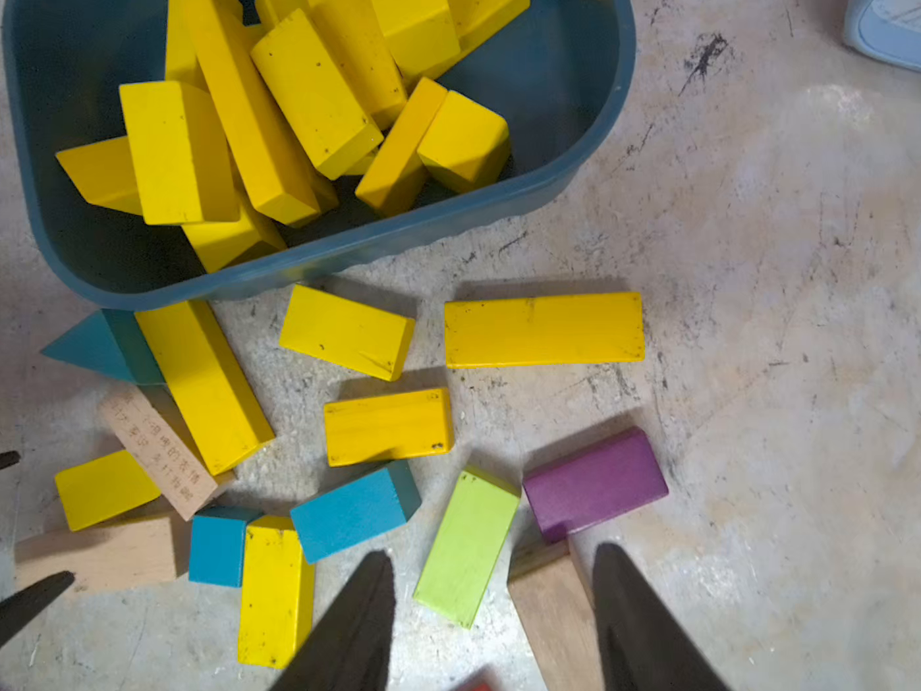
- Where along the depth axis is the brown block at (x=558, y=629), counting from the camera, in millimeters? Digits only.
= 181
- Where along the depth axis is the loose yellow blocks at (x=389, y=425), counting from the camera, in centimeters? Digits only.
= 20.9
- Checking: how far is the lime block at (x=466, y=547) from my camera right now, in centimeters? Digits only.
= 20.2
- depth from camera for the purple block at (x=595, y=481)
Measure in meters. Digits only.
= 0.197
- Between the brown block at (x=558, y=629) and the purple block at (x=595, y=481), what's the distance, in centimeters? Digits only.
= 5.7
